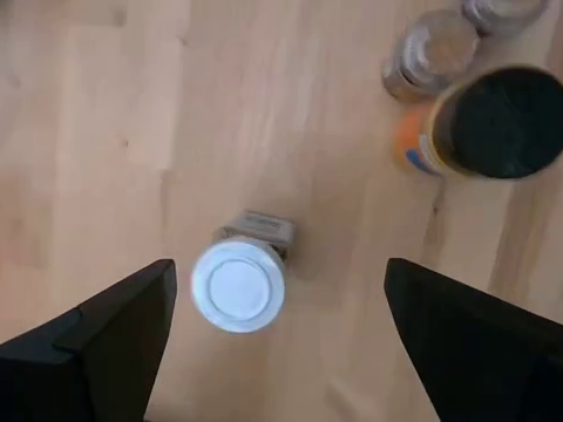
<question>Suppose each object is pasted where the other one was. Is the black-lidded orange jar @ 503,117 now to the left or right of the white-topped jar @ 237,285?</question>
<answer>left</answer>
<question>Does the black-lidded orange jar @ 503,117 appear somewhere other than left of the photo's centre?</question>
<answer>yes</answer>
